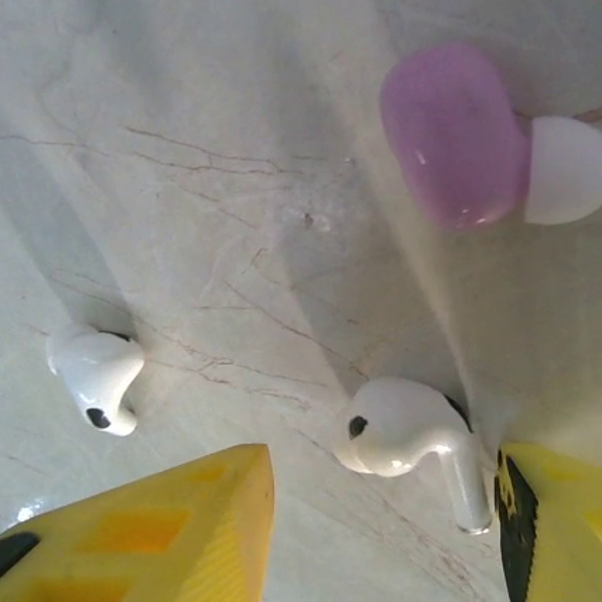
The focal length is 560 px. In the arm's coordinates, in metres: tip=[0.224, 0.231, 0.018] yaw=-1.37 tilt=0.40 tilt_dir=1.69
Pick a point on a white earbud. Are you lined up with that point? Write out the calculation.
White earbud: pixel (400, 433)
Going straight down, the gripper lands at: (382, 474)
Error right in the picture ≈ 0.003 m
Error up in the picture ≈ 0.010 m
Picture right, in the arm's axes = (cos(yaw), sin(yaw)) = (cos(-1.37), sin(-1.37)) = (0.199, -0.980)
Picture up, in the arm's axes = (-sin(yaw), cos(yaw)) = (0.980, 0.199)
Move = error right × picture right + error up × picture up = 0.003 × (0.199, -0.980) + 0.010 × (0.980, 0.199) = (0.010, -0.001) m
New position = tip + move = (0.224, 0.231) + (0.010, -0.001) = (0.234, 0.230) m
Distance to move = √(0.010² + (-0.001)²) = 0.010 m
Lined up (within 0.02 m)? 0.010 < 0.02, so yes
